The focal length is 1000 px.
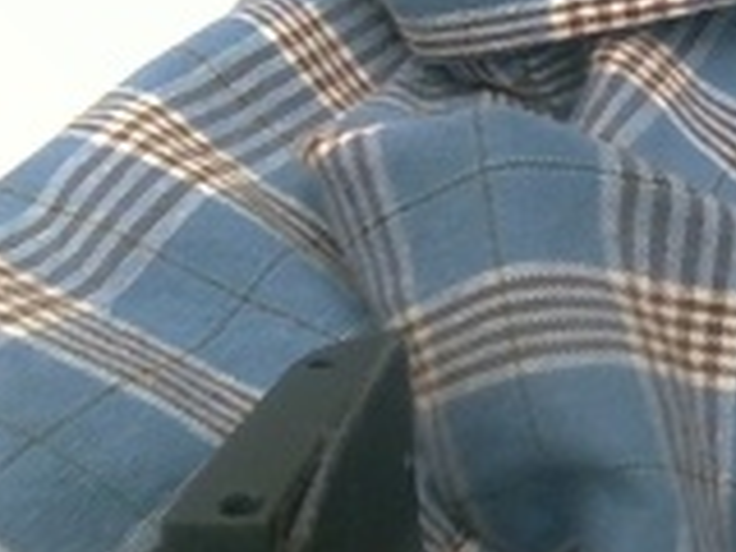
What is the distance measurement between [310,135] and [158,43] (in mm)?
108

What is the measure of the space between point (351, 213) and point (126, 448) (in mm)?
36

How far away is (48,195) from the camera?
144 mm

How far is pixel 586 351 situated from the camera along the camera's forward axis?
102mm

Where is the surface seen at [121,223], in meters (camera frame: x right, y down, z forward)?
(-0.031, -0.007, 0.143)

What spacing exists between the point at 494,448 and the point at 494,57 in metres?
0.072

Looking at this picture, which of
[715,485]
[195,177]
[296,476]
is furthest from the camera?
[195,177]

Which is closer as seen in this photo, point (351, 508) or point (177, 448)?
point (351, 508)

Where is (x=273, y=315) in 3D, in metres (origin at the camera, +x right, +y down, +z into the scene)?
(-0.010, 0.005, 0.124)

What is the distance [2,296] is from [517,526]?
0.070 metres

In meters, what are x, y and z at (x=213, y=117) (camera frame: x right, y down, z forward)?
(-0.021, -0.022, 0.152)

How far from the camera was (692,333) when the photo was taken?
105mm

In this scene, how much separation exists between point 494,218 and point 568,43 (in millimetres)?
55

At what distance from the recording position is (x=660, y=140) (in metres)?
0.141

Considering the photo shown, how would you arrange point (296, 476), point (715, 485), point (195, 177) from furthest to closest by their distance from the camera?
point (195, 177) > point (715, 485) > point (296, 476)

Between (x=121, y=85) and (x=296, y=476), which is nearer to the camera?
(x=296, y=476)

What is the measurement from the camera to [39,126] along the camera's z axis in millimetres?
235

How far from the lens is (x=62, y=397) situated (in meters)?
0.126

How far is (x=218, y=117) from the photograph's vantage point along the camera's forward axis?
0.501 feet

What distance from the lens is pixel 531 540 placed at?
0.364ft

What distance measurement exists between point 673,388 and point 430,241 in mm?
31

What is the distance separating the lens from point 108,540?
10.8 cm
